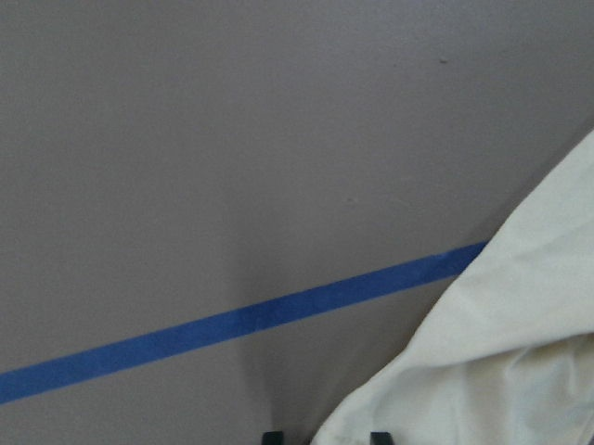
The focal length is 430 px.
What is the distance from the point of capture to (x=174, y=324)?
0.507 ft

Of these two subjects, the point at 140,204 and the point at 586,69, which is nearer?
the point at 140,204

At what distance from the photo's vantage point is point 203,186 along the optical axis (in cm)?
16.0

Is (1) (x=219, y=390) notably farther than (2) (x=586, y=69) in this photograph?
No

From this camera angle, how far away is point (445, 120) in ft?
0.57

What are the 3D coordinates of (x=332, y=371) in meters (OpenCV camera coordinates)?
(0.013, 0.055, 0.161)

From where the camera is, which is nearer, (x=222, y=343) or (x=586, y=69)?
(x=222, y=343)

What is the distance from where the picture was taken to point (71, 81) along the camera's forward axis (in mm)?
156

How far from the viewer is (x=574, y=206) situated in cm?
17.3

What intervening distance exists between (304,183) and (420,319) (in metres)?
0.07

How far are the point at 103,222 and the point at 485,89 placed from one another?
159mm

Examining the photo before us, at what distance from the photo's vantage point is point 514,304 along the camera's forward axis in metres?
0.16

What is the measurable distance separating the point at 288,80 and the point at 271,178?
0.04 m

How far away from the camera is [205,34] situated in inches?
6.48

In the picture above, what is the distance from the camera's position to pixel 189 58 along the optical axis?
0.16 m

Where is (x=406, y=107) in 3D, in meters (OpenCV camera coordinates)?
(0.044, -0.047, 0.173)

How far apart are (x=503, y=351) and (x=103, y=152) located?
16.3cm

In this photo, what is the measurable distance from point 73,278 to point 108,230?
0.066 ft

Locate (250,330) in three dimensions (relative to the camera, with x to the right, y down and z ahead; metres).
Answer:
(-0.017, 0.039, 0.158)

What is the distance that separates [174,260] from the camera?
0.513 ft
